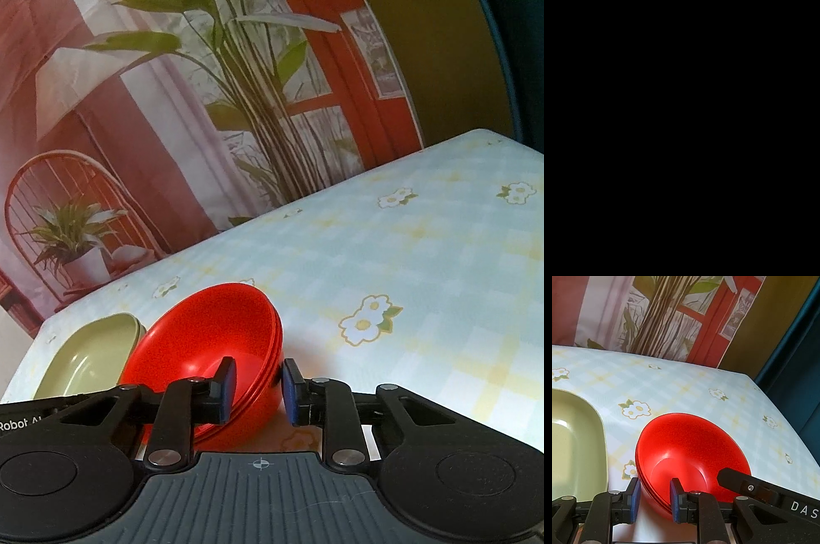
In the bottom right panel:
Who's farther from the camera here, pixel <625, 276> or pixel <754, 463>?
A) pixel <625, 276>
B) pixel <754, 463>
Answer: A
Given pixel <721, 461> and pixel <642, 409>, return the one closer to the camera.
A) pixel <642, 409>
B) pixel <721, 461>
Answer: B
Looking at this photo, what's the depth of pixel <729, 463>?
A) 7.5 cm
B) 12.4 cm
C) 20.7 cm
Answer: C
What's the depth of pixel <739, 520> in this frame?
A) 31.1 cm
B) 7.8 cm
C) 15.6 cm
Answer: B
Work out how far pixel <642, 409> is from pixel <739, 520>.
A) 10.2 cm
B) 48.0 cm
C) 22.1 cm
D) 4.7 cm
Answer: C
